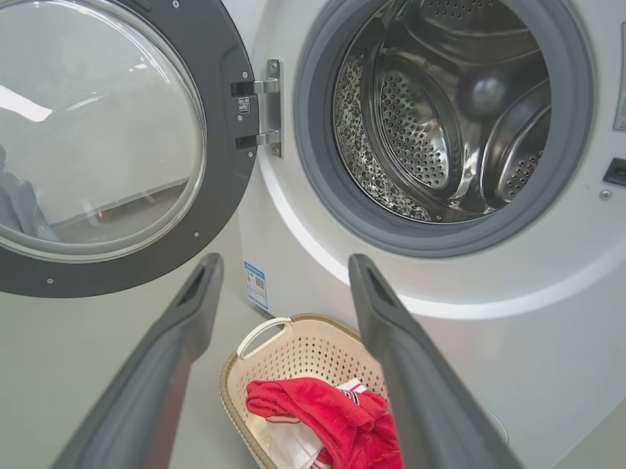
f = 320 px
Query: how far away is the spot at column 74, row 270 from the camera in this shot
[meters] Number only.
Result: 0.373
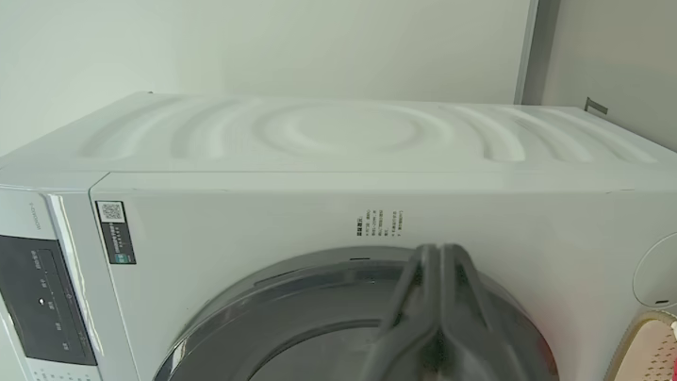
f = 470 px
Query: how far away is the spot at column 103, row 64 from the camera in this shot
[meters] Number only.
Result: 0.972
